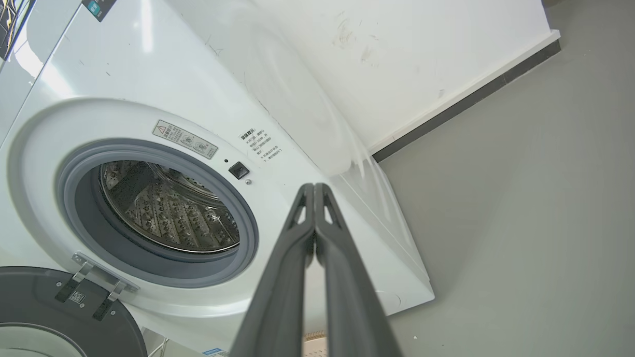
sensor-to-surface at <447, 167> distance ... 0.800 m.
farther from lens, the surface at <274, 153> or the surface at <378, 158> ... The surface at <378, 158>.
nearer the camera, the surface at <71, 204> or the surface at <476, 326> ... The surface at <71, 204>.
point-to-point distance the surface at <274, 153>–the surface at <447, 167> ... 0.655 m.
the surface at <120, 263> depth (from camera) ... 0.494 m.
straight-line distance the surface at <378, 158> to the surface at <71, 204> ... 0.935 m.
